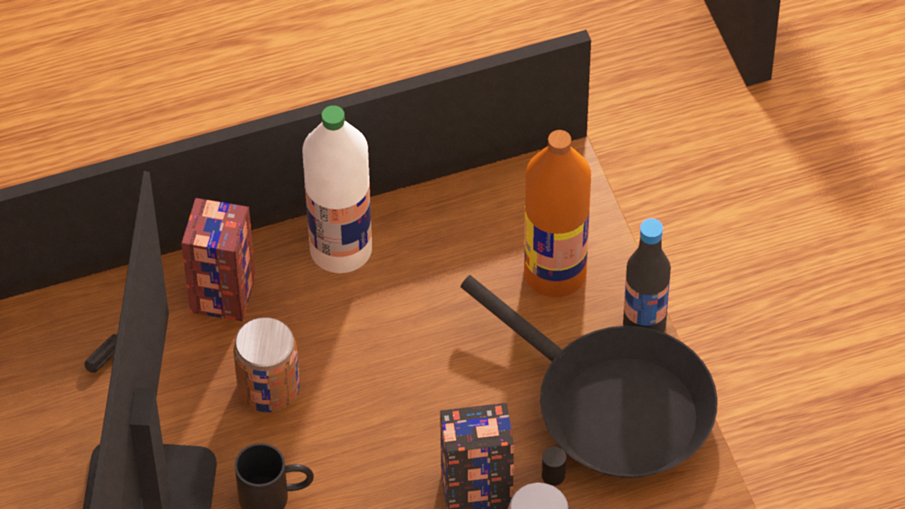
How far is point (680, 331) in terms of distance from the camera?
5.69 metres

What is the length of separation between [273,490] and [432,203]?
1.820ft

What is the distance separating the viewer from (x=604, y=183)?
479.0cm

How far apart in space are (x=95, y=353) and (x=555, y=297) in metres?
0.64

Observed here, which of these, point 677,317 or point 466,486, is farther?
point 677,317

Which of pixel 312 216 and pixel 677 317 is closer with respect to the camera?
pixel 312 216

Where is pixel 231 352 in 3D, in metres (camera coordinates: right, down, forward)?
(-0.305, 0.135, 4.631)

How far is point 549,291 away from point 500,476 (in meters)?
0.36

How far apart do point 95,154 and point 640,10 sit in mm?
1022

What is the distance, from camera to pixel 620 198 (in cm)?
585.0

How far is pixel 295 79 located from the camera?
19.693ft

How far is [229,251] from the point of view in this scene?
4.52 metres

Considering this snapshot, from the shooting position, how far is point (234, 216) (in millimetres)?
4553

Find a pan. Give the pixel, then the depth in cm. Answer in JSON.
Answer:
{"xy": [619, 394], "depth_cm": 458.4}

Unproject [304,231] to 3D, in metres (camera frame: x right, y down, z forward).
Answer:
(-0.209, -0.032, 4.746)

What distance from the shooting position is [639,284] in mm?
4527

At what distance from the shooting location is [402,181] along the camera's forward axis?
483.0cm
